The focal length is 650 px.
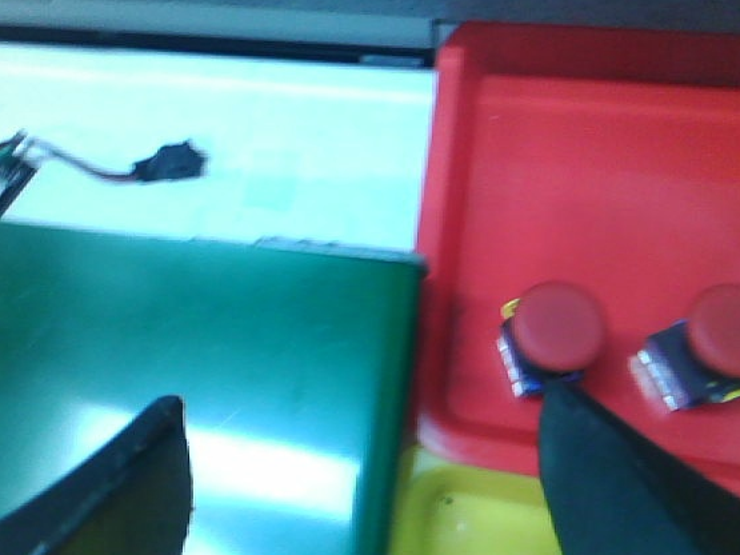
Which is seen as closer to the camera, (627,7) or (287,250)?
(287,250)

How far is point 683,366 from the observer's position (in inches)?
11.66

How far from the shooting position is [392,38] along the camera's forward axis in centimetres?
40.3

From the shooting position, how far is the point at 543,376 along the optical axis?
30.4 centimetres

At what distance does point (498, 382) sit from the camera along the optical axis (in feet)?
1.110

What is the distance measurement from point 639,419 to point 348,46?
27.6 centimetres

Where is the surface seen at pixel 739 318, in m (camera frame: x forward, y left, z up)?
(0.265, -0.145, -0.016)

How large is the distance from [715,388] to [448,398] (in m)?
0.119

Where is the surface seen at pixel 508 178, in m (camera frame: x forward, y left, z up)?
(0.377, -0.079, 0.057)

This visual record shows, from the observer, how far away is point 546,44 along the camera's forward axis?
36.9 centimetres

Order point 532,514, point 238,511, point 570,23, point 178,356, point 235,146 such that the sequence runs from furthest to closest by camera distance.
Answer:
point 235,146 > point 570,23 > point 532,514 > point 178,356 > point 238,511

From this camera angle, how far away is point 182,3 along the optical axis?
38.2 cm

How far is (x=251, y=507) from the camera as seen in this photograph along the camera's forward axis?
26.7cm

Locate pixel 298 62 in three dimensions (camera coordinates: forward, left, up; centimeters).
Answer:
(42.6, 4.7, 14.1)

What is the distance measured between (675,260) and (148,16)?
0.345 metres

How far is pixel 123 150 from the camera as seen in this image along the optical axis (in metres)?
0.413

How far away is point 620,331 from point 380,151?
0.551 ft

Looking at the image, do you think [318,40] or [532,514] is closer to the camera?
[532,514]

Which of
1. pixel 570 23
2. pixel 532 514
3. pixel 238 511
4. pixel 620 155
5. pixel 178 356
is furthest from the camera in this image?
pixel 620 155

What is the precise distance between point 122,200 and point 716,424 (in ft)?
1.137

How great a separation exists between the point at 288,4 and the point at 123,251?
6.59 inches

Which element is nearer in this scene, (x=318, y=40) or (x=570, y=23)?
(x=570, y=23)

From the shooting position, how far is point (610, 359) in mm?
336
